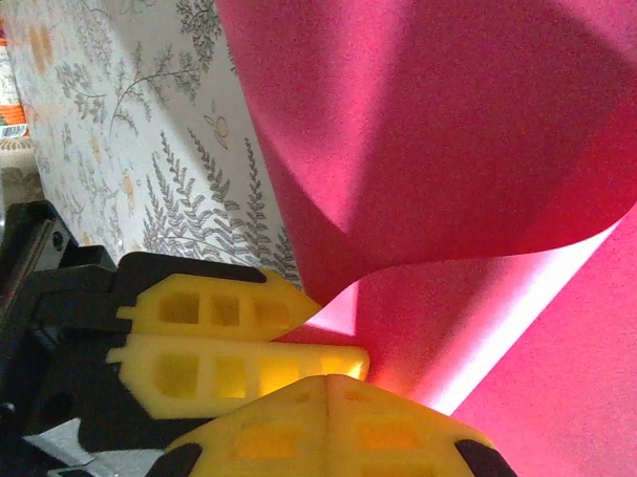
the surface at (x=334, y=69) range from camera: 10.1 centimeters
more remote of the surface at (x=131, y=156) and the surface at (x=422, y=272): the surface at (x=131, y=156)
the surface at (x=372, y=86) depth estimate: 9.4 centimeters
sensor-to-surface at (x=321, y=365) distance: 10.6 centimeters
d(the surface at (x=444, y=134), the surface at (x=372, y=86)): 2.2 centimeters
